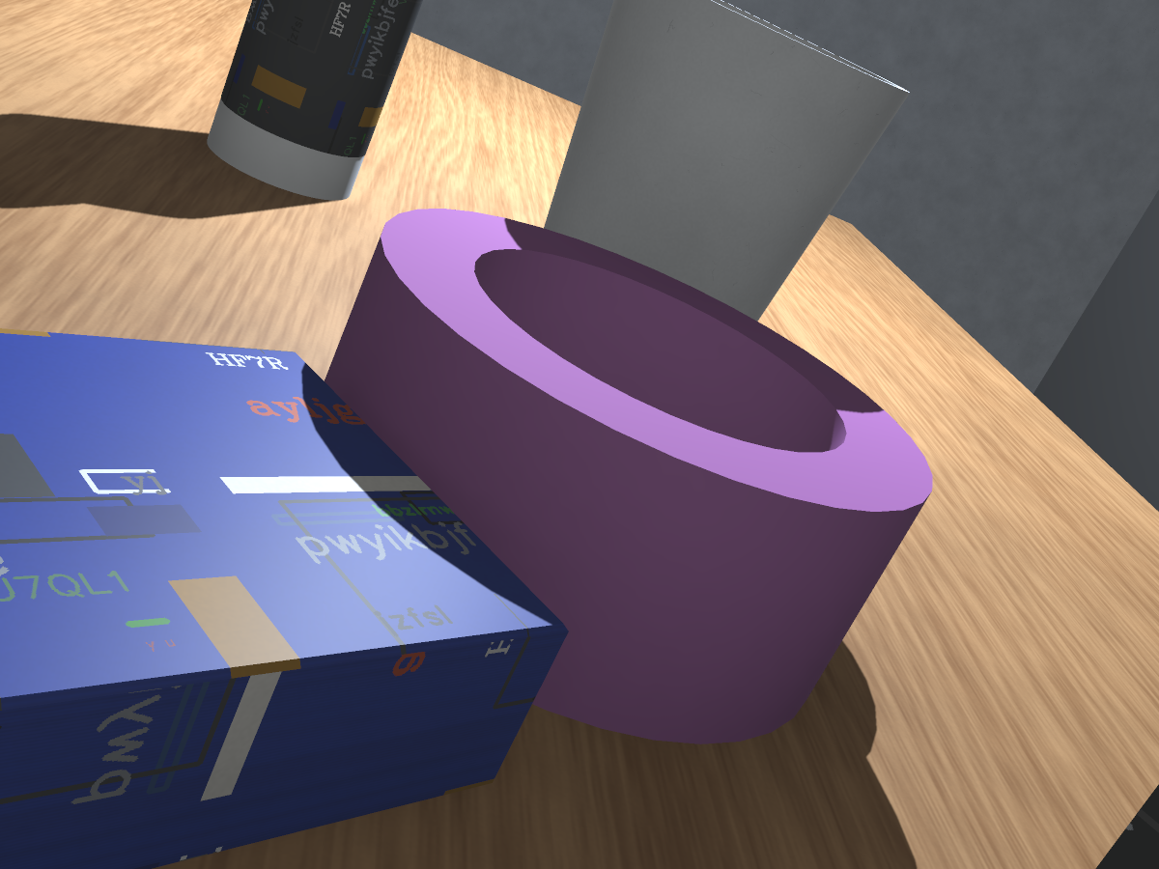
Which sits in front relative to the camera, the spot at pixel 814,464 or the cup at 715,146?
the spot at pixel 814,464

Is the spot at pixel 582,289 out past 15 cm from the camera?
yes

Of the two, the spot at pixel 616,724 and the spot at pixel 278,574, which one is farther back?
the spot at pixel 616,724

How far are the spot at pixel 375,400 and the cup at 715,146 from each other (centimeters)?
12.3 cm

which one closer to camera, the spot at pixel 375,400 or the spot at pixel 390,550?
the spot at pixel 390,550

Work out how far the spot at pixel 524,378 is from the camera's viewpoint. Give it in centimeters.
18.9 cm

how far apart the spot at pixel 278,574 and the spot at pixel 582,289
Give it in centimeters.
13.3 cm

